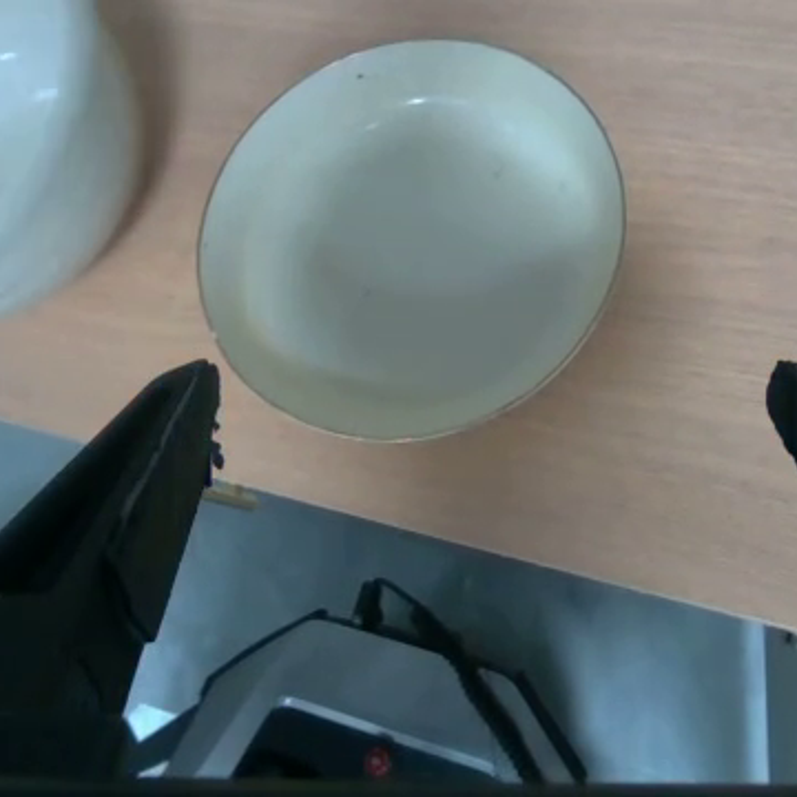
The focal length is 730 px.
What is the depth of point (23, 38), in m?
0.27
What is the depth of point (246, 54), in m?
0.30
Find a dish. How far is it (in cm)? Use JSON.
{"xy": [412, 233], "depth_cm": 26.4}
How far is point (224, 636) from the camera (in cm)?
105.4
